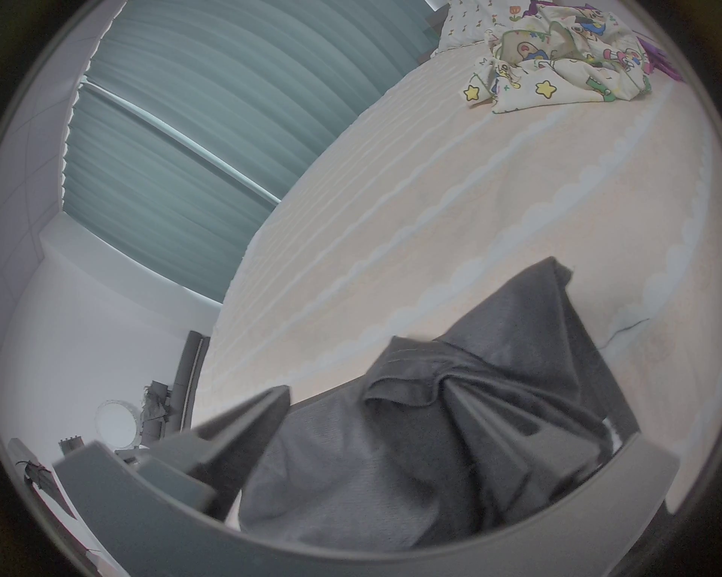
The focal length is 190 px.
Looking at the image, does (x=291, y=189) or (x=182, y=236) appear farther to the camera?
(x=182, y=236)

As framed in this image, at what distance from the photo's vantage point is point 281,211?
81.7cm

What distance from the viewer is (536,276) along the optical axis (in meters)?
0.066

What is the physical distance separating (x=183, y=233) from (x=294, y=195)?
4.752 ft

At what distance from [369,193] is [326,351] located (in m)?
0.216

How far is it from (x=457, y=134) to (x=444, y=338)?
0.236m

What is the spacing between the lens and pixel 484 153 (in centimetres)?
14.0

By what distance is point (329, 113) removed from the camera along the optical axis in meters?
0.990

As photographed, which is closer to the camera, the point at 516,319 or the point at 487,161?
the point at 516,319

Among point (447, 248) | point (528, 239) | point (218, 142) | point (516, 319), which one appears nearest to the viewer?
point (516, 319)

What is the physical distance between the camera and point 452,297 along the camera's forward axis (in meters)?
0.113

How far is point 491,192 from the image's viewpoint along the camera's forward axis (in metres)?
0.121

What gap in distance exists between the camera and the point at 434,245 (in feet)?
0.463

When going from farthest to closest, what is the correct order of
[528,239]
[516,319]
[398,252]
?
[398,252]
[528,239]
[516,319]

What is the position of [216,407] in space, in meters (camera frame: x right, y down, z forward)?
(-0.343, 0.280, 0.355)

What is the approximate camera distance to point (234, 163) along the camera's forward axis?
3.607 ft

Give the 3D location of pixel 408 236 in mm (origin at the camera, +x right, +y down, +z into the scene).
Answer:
(42, -46, 165)

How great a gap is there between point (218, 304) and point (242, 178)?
1.579 metres

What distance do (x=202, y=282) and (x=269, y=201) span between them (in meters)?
1.290

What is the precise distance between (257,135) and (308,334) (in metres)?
1.488

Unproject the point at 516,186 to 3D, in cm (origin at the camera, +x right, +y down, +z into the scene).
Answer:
(11.2, -7.4, 10.7)

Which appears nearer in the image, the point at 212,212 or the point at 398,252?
the point at 398,252

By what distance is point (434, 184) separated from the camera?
0.562ft
